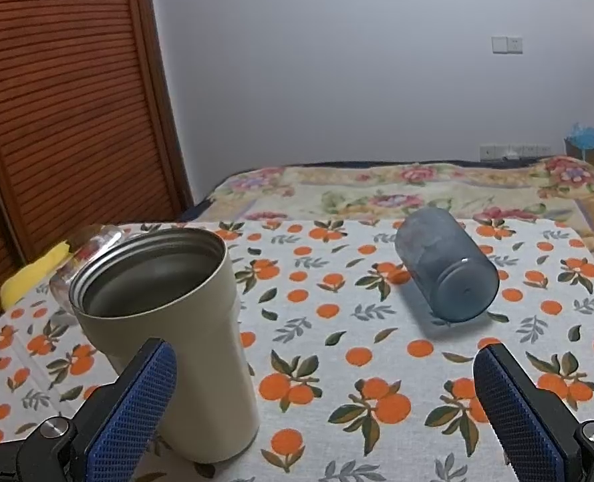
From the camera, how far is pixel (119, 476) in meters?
0.076 m
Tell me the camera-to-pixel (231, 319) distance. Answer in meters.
0.206 m
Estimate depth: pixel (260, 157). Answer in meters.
2.448 m
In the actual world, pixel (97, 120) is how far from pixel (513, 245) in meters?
1.133 m
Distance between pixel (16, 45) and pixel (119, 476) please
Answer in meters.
1.076 m
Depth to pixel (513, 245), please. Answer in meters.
0.410 m
